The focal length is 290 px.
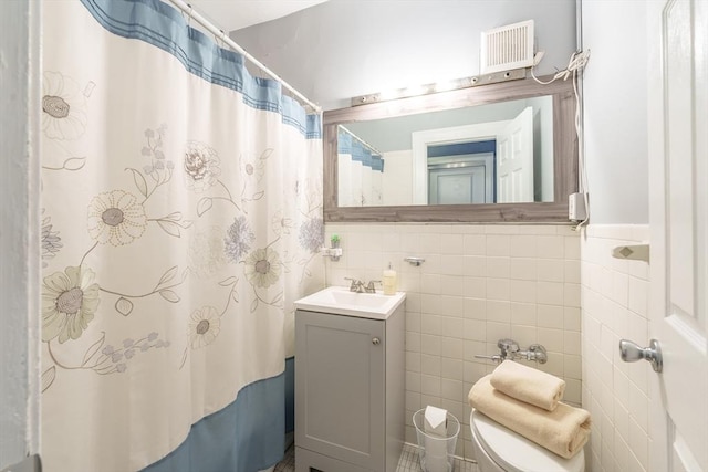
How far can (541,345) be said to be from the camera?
1356mm

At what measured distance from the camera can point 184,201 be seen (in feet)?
3.19

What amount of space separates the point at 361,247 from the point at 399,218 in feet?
0.95

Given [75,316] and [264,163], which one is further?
[264,163]

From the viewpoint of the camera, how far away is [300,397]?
140 cm

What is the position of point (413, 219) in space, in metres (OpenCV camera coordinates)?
(0.33, -0.09, 1.59)

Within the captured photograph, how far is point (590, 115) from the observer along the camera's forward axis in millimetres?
1167

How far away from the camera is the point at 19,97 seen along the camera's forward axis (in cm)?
26

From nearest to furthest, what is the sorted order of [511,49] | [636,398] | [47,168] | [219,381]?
1. [47,168]
2. [636,398]
3. [219,381]
4. [511,49]

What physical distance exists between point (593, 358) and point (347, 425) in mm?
1061

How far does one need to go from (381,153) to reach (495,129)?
0.61 meters

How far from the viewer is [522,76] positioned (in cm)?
137

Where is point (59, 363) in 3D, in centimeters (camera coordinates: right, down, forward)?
(-72, 31, 70)

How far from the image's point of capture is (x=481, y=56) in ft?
4.70

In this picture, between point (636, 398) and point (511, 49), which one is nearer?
point (636, 398)

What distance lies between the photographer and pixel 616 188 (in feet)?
3.04

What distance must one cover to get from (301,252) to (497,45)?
4.70 ft

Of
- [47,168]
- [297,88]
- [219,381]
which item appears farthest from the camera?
[297,88]

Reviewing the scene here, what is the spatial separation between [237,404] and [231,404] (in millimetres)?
55

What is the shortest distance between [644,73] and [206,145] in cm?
136

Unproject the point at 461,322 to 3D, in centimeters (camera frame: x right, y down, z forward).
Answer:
(56, 45, 149)

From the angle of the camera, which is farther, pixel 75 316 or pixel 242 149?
pixel 242 149

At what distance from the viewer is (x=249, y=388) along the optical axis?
1301 millimetres
